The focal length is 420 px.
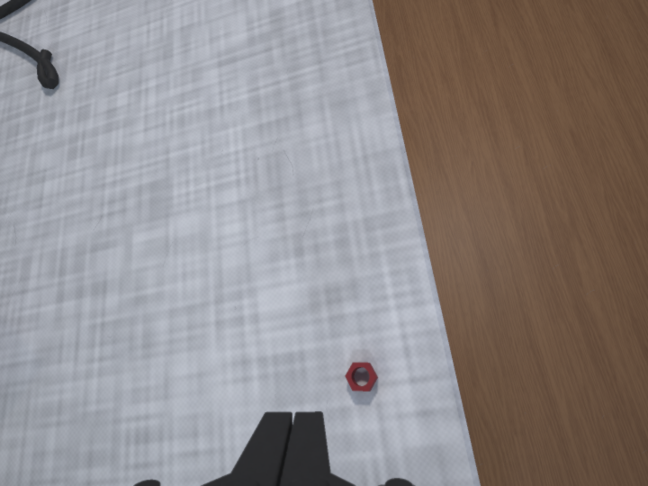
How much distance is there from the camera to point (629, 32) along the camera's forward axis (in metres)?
1.130

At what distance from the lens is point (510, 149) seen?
1119 mm

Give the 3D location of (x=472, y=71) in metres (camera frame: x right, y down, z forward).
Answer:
(0.428, -0.493, 1.221)

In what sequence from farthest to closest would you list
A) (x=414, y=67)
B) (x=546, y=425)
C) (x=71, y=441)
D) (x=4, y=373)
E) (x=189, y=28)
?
(x=414, y=67)
(x=546, y=425)
(x=189, y=28)
(x=4, y=373)
(x=71, y=441)

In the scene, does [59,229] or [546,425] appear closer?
[59,229]

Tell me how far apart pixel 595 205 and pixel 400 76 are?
64.5 centimetres

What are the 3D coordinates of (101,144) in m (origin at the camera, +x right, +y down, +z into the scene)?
(-0.118, -0.052, 0.225)

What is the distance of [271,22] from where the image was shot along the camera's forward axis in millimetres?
219

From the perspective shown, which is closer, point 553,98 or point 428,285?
point 428,285

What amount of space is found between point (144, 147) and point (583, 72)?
1.270 meters

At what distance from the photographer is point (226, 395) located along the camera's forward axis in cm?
16.4

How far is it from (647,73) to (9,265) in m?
1.386

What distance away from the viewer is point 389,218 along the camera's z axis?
0.554 feet

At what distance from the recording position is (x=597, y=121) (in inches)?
42.56

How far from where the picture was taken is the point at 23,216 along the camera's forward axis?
8.83 inches

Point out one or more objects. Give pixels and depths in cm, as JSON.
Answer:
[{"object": "nut", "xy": [351, 376], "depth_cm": 14.9}]

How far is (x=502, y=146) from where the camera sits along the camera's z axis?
1128mm

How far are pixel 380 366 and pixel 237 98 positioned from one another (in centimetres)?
14.4
